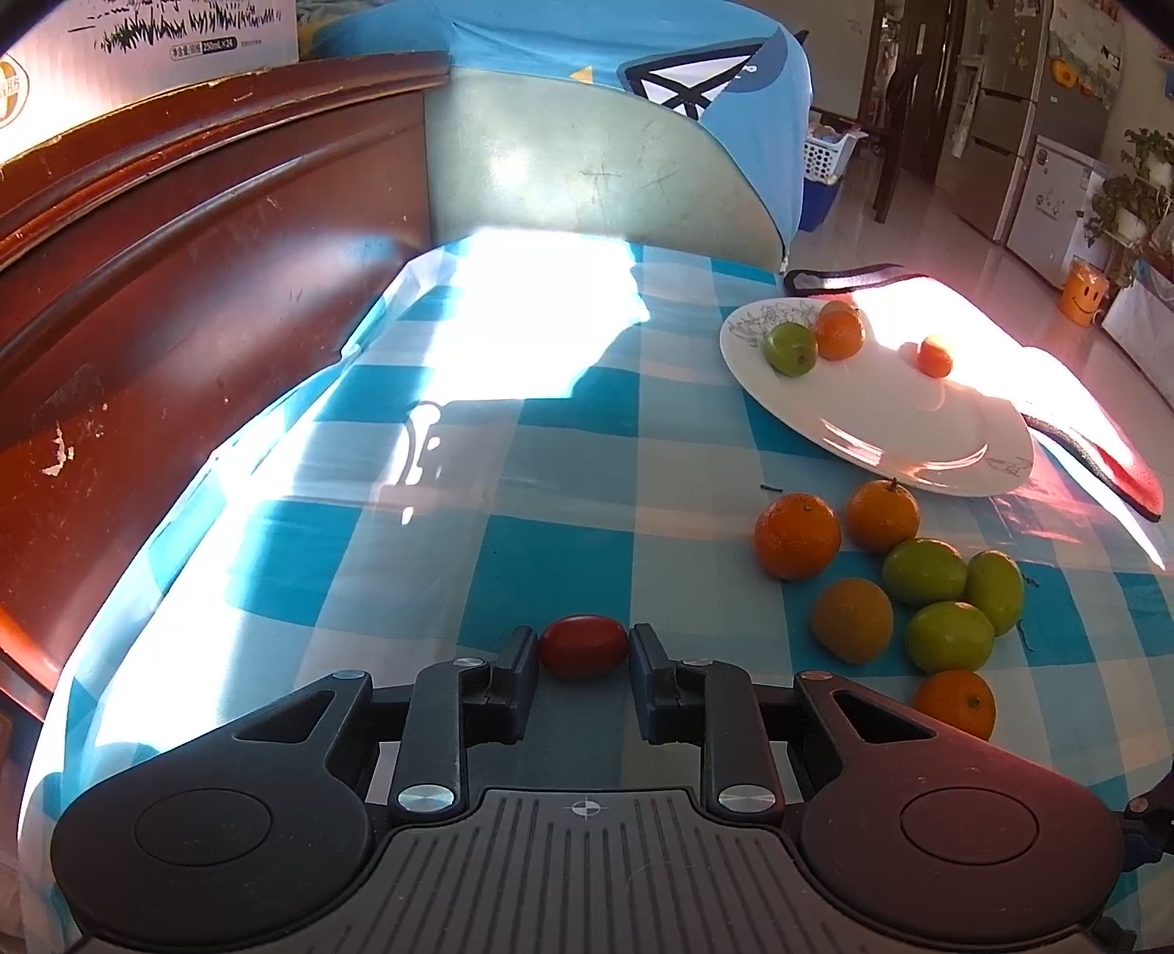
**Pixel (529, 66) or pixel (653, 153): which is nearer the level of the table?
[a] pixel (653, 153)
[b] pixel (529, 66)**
[a]

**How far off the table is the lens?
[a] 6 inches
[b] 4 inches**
[a]

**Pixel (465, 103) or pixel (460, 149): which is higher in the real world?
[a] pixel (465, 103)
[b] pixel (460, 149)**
[a]

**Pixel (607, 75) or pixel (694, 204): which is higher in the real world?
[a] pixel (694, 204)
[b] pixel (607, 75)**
[b]

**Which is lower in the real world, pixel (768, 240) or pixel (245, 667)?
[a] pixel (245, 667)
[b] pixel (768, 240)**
[a]

